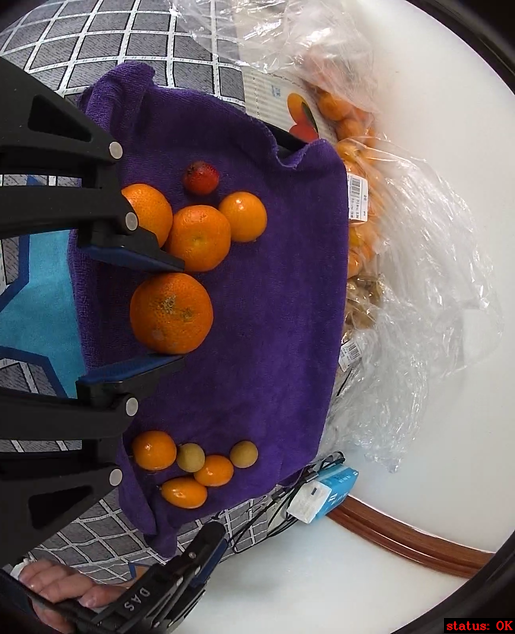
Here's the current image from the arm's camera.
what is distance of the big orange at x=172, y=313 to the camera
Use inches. From where the picture was taken, the big orange at x=172, y=313 is about 4.0 inches away.
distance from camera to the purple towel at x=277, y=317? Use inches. The purple towel at x=277, y=317 lies at roughly 8.3 inches from the camera.
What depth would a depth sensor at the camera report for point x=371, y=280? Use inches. Point x=371, y=280 sits 10.2 inches from the camera.
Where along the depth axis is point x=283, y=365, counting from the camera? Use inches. Point x=283, y=365 is at a depth of 8.9 inches.
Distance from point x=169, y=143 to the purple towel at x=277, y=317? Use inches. The vector from the purple towel at x=277, y=317 to point x=169, y=143 has a length of 6.4 inches.
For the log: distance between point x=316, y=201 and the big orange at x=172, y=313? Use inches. Between point x=316, y=201 and the big orange at x=172, y=313, the distance is 6.7 inches.
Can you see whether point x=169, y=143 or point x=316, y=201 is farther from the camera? As for point x=169, y=143 and point x=316, y=201, the farther away is point x=316, y=201.
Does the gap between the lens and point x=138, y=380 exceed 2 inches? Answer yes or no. Yes
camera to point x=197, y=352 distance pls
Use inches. Point x=197, y=352 lies at roughly 6.7 inches from the camera.
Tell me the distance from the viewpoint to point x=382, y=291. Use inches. Point x=382, y=291 appears at a camera distance of 10.2 inches.
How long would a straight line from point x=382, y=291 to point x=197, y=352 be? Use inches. Measured in 3D, the distance from point x=382, y=291 to point x=197, y=352 is 8.9 inches.
